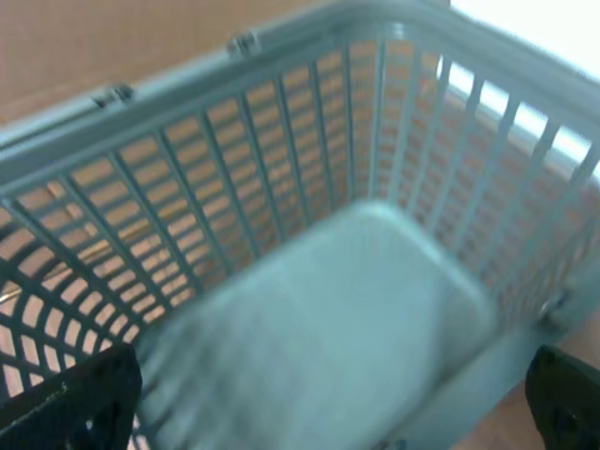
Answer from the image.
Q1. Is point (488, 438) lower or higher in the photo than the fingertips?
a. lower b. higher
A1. a.

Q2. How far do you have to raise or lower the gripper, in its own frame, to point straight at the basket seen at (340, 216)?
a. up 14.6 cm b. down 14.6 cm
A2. b.

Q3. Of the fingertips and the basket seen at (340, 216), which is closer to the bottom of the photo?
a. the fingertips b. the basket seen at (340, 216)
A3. a.

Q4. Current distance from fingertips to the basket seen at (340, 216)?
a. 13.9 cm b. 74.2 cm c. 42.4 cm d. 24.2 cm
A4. c.

